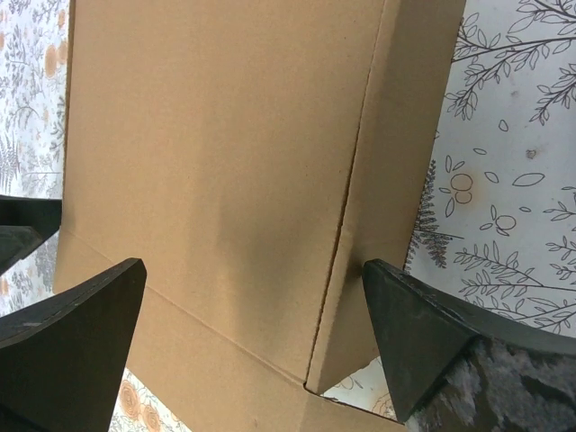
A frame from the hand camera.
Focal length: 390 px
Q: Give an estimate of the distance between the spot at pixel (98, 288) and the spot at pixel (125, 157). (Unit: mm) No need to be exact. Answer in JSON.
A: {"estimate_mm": 153}
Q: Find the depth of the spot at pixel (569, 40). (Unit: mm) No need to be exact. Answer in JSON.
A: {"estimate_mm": 154}
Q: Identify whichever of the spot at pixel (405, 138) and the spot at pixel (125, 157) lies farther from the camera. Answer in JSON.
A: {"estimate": "spot at pixel (125, 157)"}
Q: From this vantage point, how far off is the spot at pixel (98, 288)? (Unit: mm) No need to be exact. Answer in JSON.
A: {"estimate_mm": 104}
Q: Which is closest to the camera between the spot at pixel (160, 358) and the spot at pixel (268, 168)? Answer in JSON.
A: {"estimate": "spot at pixel (268, 168)"}
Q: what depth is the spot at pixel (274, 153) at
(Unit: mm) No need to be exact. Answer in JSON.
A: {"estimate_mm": 158}
